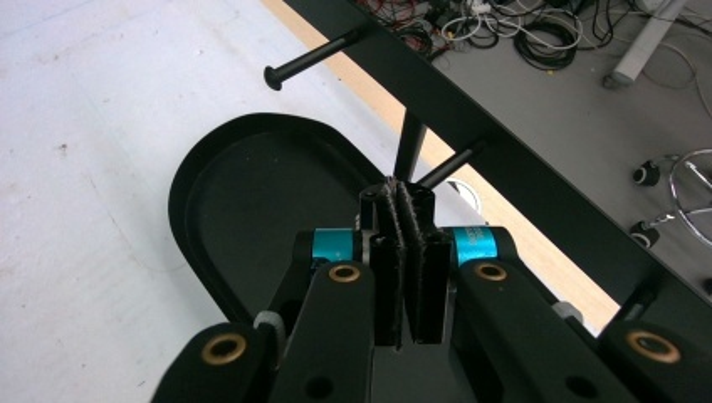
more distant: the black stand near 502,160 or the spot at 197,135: spot at 197,135
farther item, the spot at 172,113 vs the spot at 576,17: spot at 576,17
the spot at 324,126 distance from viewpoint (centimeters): 31.1
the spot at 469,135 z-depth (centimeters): 12.7
